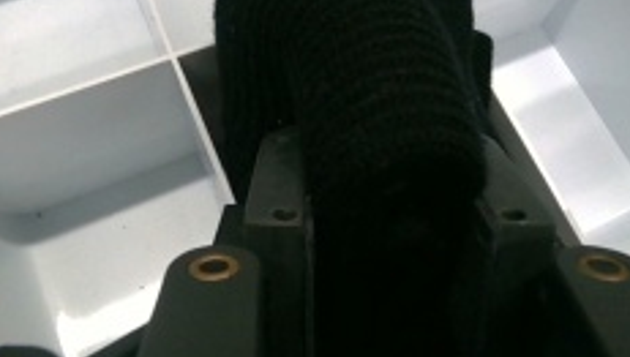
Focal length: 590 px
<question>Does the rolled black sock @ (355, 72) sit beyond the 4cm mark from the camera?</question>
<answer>Yes.</answer>
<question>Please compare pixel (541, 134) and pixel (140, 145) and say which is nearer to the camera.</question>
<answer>Pixel (140, 145).</answer>
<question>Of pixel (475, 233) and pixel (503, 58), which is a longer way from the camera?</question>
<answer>Pixel (503, 58).</answer>
